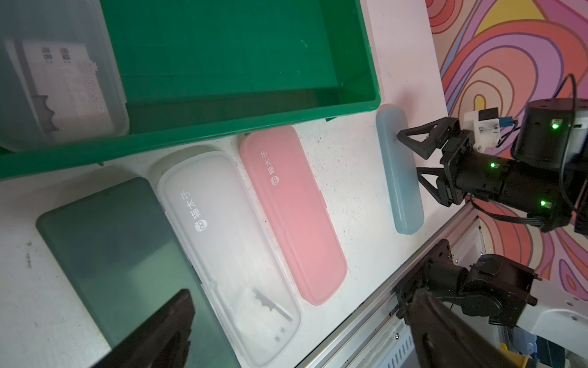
Looking through the camera, the spot at <37, 29> is about 16.0 centimeters away.
The actual distance between the spot at <175, 152> and the spot at <544, 203> is close to 41.8 centimeters.
The spot at <175, 152> lies at roughly 21.9 centimeters from the camera.
In terms of distance to the camera, between the spot at <94, 179> and the spot at <148, 364> the larger belongs to the spot at <94, 179>.
Out of the spot at <523, 271> and the spot at <544, 203>, closest to the camera is the spot at <544, 203>.
